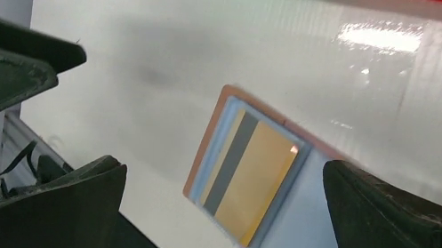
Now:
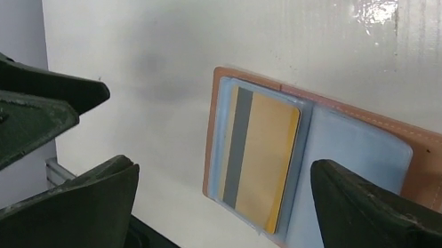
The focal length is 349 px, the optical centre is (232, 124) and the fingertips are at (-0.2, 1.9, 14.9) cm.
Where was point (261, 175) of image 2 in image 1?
[247, 193]
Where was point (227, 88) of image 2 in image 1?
[233, 107]
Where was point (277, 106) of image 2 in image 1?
[278, 139]
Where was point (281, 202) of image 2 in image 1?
[261, 221]
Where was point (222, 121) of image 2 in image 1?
[221, 135]
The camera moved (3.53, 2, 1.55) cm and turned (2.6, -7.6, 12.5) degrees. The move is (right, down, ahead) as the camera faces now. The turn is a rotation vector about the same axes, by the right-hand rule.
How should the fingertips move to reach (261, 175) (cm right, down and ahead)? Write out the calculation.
Same point in image 1: (247, 193)
Lens distortion: small
With the camera's turn undone = (247, 193) rotated by (-2.6, 7.6, -12.5) degrees = (311, 201)
Disparity in x = 311 − 261 = 50 px
Pixels from centre = 311 − 232 = 79 px
Depth = (focal length × move right − pixels from centre × move ahead) ÷ disparity = (349 × 3.53 − 79 × 1.55) ÷ 50 = (1231.97 − 122.45) ÷ 50 = 1109.52 ÷ 50 = 22.2 cm
Right of the camera = (x − centre x) × depth ÷ focal length = (261 − 232) × 22.2 ÷ 349 = 1.8 cm
Down from the camera = (y − centre y) × depth ÷ focal length = (175 − 124) × 22.2 ÷ 349 = 3.2 cm
Offset = (right, down, depth) − fingertips = (1.8, 3.2, 22.2) − (-0.2, 1.9, 14.9) = (2.0, 1.3, 7.3) cm
Is that point where the fingertips would close? no
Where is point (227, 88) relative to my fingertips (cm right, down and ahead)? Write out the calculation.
Same point in image 1: (233, 107)
Lens distortion: small
With the camera's turn undone = (233, 107) rotated by (-2.6, 7.6, -12.5) degrees = (277, 118)
Disparity in x = 277 − 227 = 50 px
Pixels from centre = 277 − 232 = 45 px
Depth = (focal length × move right − pixels from centre × move ahead) ÷ disparity = (349 × 3.53 − 45 × 1.55) ÷ 50 = (1231.97 − 69.75) ÷ 50 = 1162.22 ÷ 50 = 23.2 cm
Right of the camera = (x − centre x) × depth ÷ focal length = (227 − 232) × 23.2 ÷ 349 = -0.3 cm
Down from the camera = (y − centre y) × depth ÷ focal length = (88 − 124) × 23.2 ÷ 349 = -2.4 cm
Offset = (right, down, depth) − fingertips = (-0.3, -2.4, 23.2) − (-0.2, 1.9, 14.9) = (-0.1, -4.3, 8.3) cm
Is that point where the fingertips would close? no
